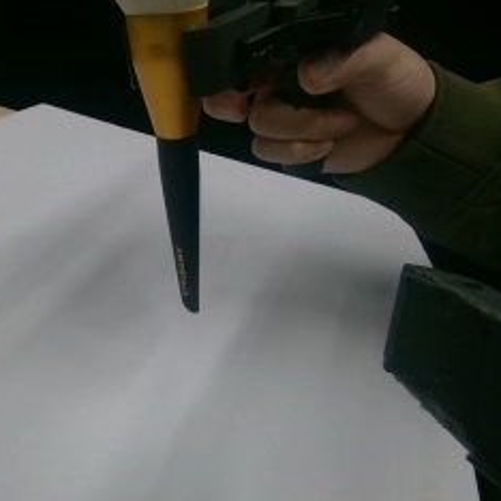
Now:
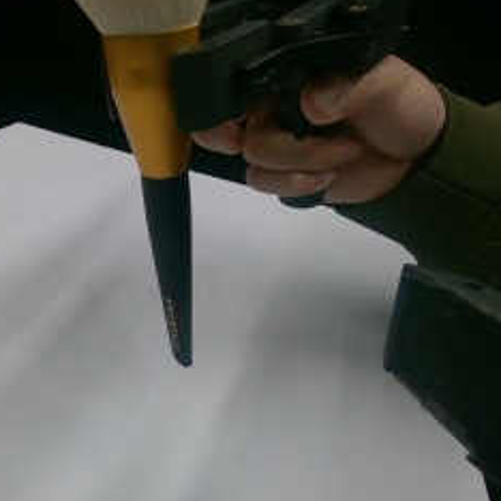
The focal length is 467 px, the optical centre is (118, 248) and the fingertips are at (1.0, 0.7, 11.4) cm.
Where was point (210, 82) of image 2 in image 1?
[216, 55]
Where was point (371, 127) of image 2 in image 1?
[365, 100]
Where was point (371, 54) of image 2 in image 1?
[358, 31]
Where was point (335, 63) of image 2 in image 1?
[326, 39]
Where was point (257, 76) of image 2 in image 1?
[256, 49]
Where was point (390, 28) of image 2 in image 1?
[379, 9]
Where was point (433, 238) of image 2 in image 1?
[424, 205]
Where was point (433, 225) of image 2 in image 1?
[426, 191]
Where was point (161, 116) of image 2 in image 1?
[175, 84]
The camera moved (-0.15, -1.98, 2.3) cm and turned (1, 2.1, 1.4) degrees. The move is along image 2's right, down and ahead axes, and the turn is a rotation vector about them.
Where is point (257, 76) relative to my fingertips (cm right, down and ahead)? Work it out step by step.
Same point in image 1: (256, 49)
Lens distortion: small
Corrected for the turn = (256, 49) rotated by (-1, -2.1, -1.4) degrees = (232, 57)
Shift in x = 232 - 257 = -25 px
Pixels from centre = 232 - 118 = 114 px
Depth = (focal length · move right - pixels from centre · move ahead) / shift = (467 · (-0.15) - 114 · 2.3) / (-25) = (-70.05 - 262.2) / (-25) = -332.25 / (-25) = 13.3 cm
Right of the camera = (x - centre x) · depth / focal length = (257 - 118) · 13.3 / 467 = 4.0 cm
Down from the camera = (y - centre y) · depth / focal length = (76 - 248) · 13.3 / 467 = -4.9 cm
Offset = (right, down, depth) - fingertips = (4.0, -4.9, 13.3) - (1.0, 0.7, 11.4) = (3.0, -5.6, 1.9) cm
Between the fingers? no
